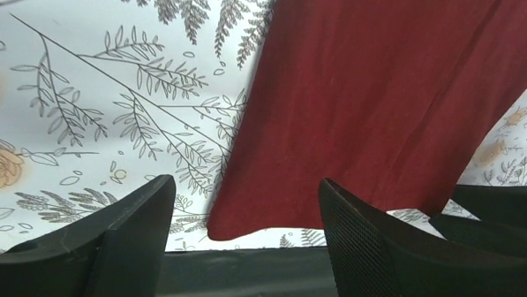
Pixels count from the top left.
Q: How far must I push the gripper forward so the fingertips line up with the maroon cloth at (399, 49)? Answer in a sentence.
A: The along-axis distance from the fingertips to the maroon cloth works out to 7.8 cm.
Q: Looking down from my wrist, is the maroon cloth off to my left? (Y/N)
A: N
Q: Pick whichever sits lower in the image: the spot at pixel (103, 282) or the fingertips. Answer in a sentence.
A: The spot at pixel (103, 282) is lower in the image.
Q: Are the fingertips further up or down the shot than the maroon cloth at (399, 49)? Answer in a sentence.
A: In the shot, the fingertips appear further down.
